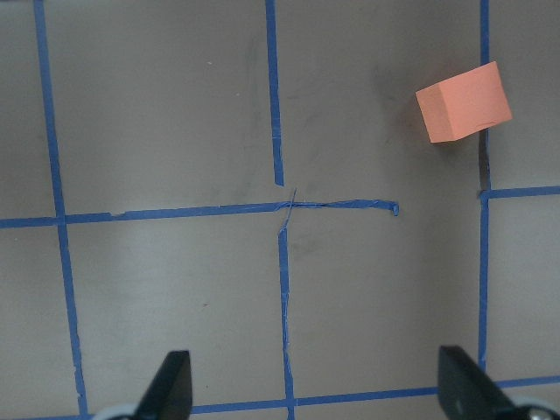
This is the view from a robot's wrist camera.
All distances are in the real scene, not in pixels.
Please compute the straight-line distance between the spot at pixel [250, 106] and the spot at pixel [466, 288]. ~335 millimetres
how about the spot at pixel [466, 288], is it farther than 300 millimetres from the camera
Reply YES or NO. YES
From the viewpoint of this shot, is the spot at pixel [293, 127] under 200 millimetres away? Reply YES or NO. NO
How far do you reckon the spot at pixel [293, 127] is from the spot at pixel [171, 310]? ~255 millimetres
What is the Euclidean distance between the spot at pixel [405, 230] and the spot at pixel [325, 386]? ~214 millimetres
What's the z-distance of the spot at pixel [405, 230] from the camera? ~479 millimetres
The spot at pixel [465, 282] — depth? ~490 millimetres
